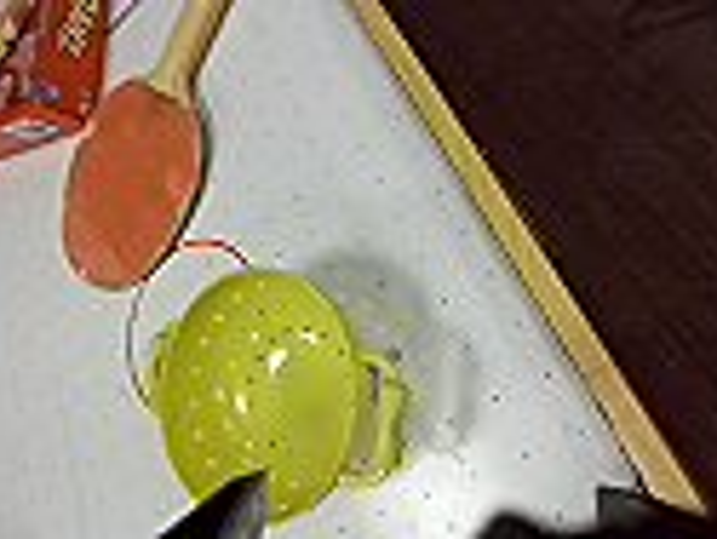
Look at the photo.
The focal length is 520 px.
- What's the as-the-crow-flies distance from the yellow perforated plastic bowl at x=266, y=387 to the orange paddle at x=134, y=180? A rough figure will do.
- around 20 cm
- Estimate the camera's range to the spot at x=152, y=232. A rough figure will do.
- around 36 cm
- Estimate the camera's range to the orange paddle at x=134, y=180. A rough figure will do.
- around 38 cm
- Depth to the spot at x=473, y=260, please. A rough figure will do.
- around 25 cm
- What is the distance between the camera and the red game box at x=2, y=65? A rough figure will do.
- around 43 cm
- Which lies at a shorter distance from the camera: the yellow perforated plastic bowl at x=266, y=387 or the spot at x=564, y=163?
- the yellow perforated plastic bowl at x=266, y=387
